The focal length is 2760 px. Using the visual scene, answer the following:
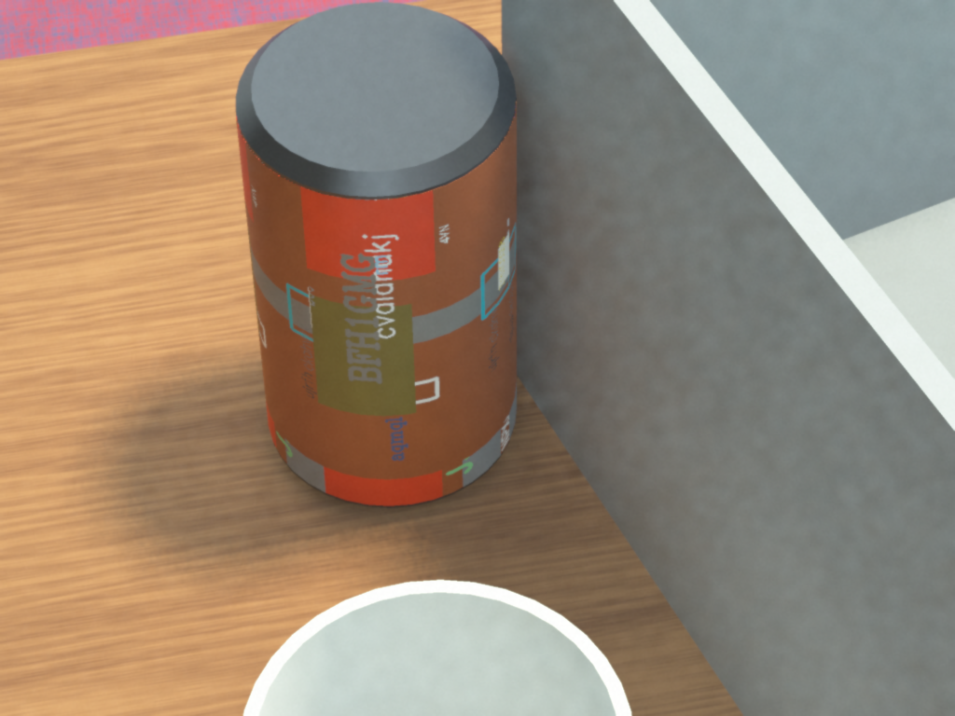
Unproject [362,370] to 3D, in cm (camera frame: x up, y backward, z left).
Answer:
(-0.3, -67.1, 2.8)

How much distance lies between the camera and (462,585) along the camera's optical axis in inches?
22.93

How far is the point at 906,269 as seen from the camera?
0.766 m

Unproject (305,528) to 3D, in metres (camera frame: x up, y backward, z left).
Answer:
(-0.044, -0.712, 0.044)

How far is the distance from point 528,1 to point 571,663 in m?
0.159

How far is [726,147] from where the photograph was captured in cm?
56.2

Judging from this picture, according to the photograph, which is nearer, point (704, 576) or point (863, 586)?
point (863, 586)

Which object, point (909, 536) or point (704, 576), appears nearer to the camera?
point (909, 536)

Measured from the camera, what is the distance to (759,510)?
2.019ft

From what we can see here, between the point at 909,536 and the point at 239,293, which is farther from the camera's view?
the point at 239,293

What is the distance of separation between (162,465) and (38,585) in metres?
0.048

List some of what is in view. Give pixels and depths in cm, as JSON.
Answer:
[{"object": "can", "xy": [383, 249], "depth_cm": 63.9}]

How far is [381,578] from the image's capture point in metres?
0.701

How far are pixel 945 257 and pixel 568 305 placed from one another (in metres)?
0.136

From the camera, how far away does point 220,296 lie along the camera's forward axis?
2.514ft

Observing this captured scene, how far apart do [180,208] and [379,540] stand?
0.440 ft

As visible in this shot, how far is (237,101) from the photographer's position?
2.120 ft

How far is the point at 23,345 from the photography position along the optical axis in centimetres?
75.5
